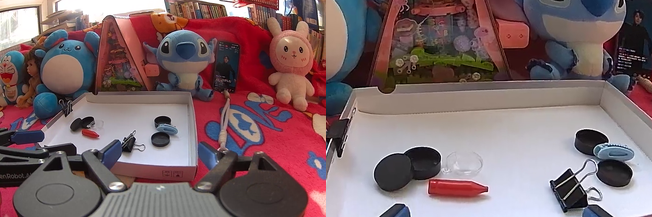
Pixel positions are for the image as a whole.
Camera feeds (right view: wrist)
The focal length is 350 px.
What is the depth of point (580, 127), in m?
0.376
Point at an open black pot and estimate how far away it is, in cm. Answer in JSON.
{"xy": [422, 162], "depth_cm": 28.4}
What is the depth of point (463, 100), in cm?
38.9
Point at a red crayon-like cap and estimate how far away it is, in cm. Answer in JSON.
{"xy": [457, 189], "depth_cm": 26.2}
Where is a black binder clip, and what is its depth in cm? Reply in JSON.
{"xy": [570, 189], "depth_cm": 27.0}
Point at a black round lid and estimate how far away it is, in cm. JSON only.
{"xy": [393, 172], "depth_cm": 26.6}
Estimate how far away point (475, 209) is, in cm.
25.7
